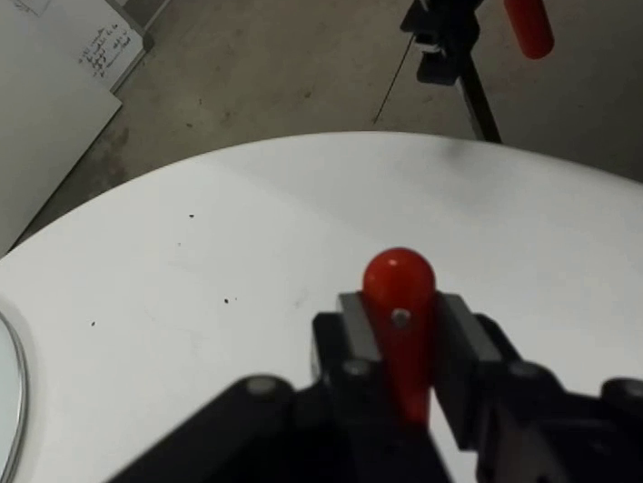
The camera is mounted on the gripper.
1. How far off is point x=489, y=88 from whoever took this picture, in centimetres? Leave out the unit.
130.6
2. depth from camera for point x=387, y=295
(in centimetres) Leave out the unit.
15.9
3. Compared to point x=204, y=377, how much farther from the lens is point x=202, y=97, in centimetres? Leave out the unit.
123.6
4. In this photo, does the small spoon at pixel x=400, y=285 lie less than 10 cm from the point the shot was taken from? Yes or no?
no
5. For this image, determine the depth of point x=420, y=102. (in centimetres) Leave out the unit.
136.8
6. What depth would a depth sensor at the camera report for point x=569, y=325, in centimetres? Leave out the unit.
34.7
